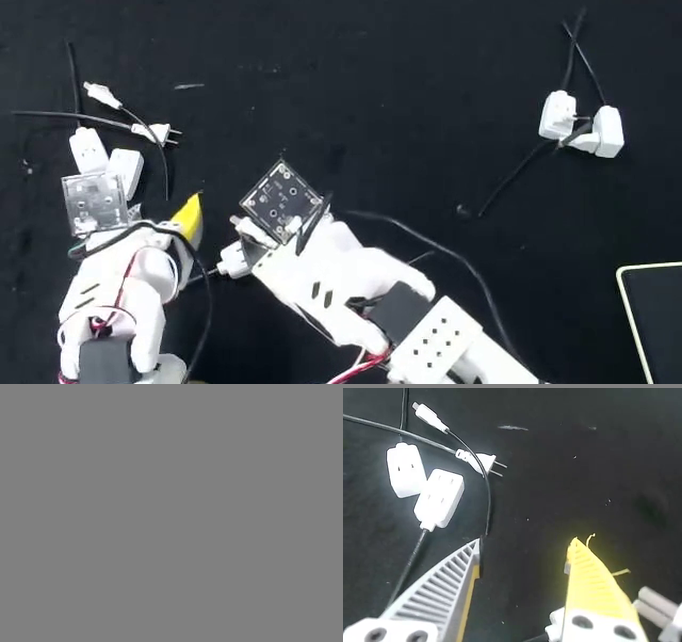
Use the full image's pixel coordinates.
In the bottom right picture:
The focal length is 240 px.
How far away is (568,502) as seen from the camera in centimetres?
24.0

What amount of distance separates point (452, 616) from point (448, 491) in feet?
0.477

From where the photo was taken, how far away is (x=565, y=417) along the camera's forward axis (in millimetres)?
301

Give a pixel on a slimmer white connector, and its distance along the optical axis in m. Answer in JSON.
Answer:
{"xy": [430, 417], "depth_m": 0.257}

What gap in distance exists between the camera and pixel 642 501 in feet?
0.818

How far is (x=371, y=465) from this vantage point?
0.781 feet

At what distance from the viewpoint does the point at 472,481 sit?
240 millimetres

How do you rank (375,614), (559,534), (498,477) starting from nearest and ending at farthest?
(375,614)
(559,534)
(498,477)

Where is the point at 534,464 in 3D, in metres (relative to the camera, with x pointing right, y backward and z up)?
(0.030, -0.259, 0.050)

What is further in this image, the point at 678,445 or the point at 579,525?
the point at 678,445

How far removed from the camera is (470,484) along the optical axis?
238 millimetres

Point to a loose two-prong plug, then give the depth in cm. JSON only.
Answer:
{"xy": [481, 460], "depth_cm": 24.0}

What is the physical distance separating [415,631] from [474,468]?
0.629 feet

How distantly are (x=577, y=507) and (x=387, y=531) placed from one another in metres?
0.176

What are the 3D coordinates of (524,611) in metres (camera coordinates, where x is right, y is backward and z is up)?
(0.014, -0.189, -0.078)

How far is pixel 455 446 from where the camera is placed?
0.259 meters

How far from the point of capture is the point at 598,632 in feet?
0.232

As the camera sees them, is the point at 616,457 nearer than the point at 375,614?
No

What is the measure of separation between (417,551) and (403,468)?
77 millimetres
